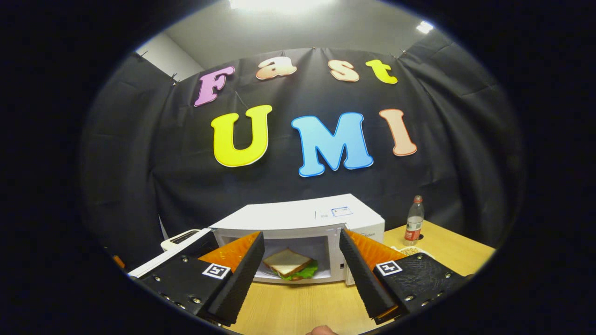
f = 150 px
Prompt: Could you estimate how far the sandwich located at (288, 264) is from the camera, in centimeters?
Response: 34.1

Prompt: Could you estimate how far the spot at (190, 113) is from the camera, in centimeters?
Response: 65.2

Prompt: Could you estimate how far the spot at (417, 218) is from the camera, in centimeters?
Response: 37.2

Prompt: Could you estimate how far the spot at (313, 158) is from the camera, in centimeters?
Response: 62.8

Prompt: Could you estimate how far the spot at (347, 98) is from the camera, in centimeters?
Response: 64.7

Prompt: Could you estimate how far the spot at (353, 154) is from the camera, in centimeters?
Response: 62.6

